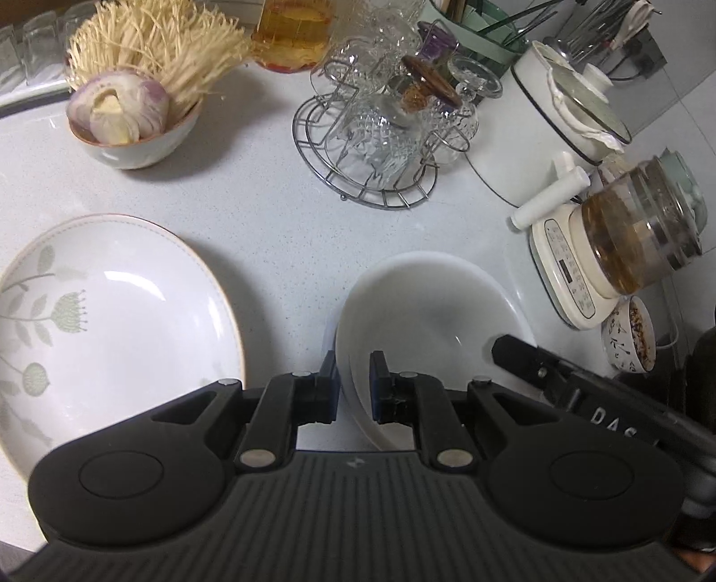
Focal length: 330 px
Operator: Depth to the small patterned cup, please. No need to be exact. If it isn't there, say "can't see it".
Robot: about 35 centimeters
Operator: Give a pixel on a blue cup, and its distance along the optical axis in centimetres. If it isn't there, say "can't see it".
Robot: can't see it
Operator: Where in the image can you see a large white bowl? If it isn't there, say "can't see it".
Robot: (430, 314)
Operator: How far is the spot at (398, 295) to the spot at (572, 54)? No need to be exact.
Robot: about 50 centimeters
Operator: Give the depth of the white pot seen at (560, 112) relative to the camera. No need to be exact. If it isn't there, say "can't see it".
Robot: about 28 centimeters
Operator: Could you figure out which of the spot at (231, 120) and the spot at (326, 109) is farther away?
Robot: the spot at (326, 109)
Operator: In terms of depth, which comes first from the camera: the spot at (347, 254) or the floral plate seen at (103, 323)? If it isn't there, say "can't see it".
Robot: the floral plate seen at (103, 323)
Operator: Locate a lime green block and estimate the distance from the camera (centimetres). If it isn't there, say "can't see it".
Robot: can't see it
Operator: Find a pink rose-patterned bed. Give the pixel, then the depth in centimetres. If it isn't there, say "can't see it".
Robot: can't see it
